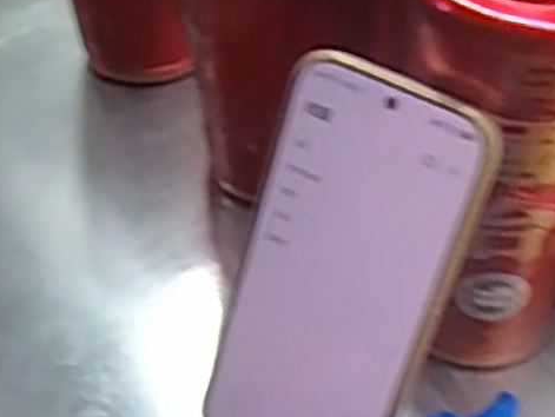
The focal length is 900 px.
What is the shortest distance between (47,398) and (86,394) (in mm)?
16

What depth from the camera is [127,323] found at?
1.327 feet

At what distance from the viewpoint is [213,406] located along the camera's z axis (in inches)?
13.77

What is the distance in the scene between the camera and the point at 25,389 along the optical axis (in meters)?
0.383

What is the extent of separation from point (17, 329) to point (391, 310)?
0.186 meters

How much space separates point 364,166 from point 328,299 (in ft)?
0.171

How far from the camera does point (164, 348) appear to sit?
1.274 feet

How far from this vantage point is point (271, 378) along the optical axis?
0.338 metres

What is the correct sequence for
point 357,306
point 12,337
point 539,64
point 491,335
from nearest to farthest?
point 539,64 < point 357,306 < point 491,335 < point 12,337

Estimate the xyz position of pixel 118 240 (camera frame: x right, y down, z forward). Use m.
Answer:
(-0.078, 0.016, 0.450)

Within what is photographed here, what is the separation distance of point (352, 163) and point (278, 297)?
60 mm

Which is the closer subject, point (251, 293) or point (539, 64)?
point (539, 64)

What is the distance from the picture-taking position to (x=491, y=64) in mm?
274

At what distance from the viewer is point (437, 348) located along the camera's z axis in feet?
1.180

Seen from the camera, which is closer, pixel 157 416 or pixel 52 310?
pixel 157 416

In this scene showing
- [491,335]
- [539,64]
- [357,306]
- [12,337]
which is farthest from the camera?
[12,337]

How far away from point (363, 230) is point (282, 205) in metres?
0.031

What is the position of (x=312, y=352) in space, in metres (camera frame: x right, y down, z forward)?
(0.013, 0.053, 0.328)

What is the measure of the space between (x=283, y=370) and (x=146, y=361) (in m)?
0.078

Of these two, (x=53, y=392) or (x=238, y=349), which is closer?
(x=238, y=349)

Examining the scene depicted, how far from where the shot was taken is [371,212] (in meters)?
0.302

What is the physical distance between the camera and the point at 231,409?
1.135ft

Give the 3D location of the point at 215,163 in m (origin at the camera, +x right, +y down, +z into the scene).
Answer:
(-0.033, -0.024, 0.481)
